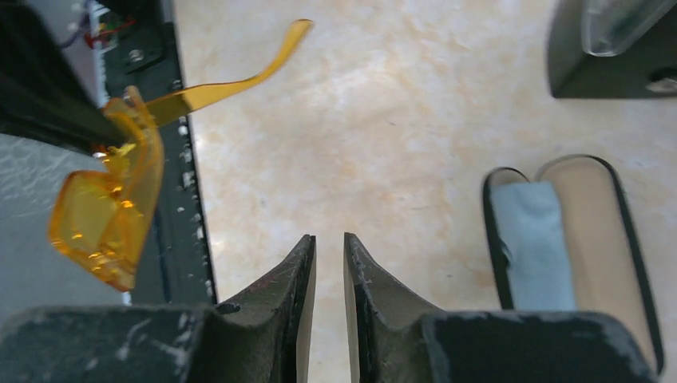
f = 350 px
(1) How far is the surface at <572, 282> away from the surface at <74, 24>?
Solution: About 68.1 cm.
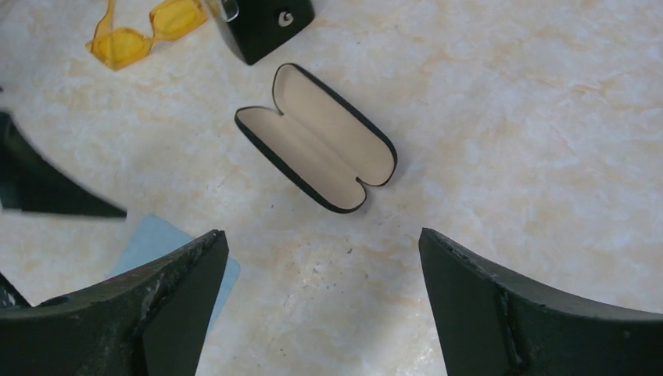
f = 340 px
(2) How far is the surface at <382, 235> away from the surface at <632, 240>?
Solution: About 22.5 cm.
